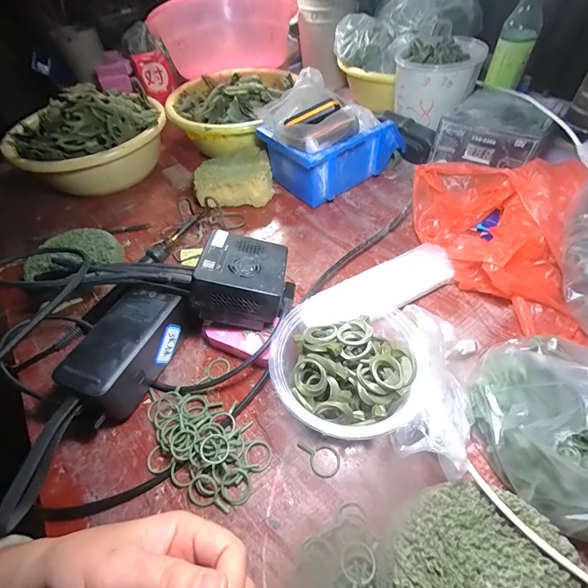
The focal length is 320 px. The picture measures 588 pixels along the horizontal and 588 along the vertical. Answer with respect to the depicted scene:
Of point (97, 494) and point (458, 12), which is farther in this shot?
point (458, 12)

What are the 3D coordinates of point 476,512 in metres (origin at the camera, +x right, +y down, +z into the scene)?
(0.105, 0.126, 0.187)

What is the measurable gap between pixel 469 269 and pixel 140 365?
1.063 feet

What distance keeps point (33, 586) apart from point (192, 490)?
0.094 m

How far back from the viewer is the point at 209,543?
0.189 m

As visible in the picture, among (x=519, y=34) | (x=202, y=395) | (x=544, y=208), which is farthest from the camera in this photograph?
(x=519, y=34)

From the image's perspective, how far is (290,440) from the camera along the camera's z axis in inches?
10.32

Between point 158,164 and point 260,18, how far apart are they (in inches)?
11.72

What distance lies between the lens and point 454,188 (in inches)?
15.71

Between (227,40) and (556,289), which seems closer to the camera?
(556,289)

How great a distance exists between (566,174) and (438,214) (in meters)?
0.125

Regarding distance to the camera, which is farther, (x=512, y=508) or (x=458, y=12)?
(x=458, y=12)

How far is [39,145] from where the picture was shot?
42.4 centimetres

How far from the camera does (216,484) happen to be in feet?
0.787

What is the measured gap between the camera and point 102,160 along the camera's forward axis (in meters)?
0.438

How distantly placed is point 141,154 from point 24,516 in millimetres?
438

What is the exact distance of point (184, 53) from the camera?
1.916 ft

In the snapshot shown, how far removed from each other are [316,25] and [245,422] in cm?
72.8

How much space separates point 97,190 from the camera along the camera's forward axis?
0.489 meters

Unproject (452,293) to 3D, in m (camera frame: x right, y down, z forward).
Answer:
(0.168, -0.001, 0.342)

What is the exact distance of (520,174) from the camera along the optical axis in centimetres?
33.9

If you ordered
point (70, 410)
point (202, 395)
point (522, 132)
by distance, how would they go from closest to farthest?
point (70, 410) < point (202, 395) < point (522, 132)

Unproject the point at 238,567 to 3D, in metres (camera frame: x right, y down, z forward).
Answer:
(-0.030, 0.151, 0.178)
